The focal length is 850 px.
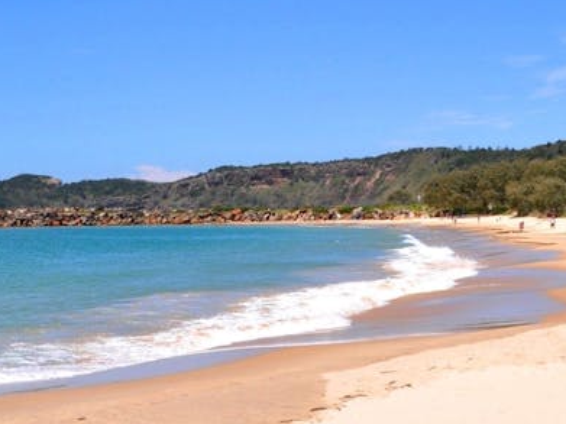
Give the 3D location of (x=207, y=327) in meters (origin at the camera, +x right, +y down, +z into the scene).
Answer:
(-2.24, 3.45, 25.00)

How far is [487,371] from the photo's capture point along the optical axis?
15.5m

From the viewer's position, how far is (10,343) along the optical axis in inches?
883

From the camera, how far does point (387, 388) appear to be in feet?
48.4

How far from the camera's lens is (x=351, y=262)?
5410 centimetres

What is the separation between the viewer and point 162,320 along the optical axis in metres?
26.9

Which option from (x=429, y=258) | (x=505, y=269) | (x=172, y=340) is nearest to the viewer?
(x=172, y=340)

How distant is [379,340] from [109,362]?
674 cm

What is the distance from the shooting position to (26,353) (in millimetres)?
20820

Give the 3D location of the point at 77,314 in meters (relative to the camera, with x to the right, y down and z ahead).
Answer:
(-6.97, 3.50, 28.51)

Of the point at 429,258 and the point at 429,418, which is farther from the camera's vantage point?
the point at 429,258

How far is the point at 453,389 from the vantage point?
14.2 m

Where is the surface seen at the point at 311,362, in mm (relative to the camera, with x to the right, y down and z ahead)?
(634, 3301, 18375)

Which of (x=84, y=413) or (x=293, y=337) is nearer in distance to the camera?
(x=84, y=413)

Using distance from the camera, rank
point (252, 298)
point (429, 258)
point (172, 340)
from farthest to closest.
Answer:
point (429, 258) → point (252, 298) → point (172, 340)

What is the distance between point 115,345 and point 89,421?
351 inches

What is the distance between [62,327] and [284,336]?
6.97m

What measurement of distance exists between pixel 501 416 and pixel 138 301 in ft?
72.7

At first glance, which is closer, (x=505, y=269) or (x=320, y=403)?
(x=320, y=403)

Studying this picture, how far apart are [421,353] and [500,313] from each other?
28.0ft

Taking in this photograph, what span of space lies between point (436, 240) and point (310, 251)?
1410 cm

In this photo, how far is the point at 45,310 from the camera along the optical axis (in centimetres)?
2966

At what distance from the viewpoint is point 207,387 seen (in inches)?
631
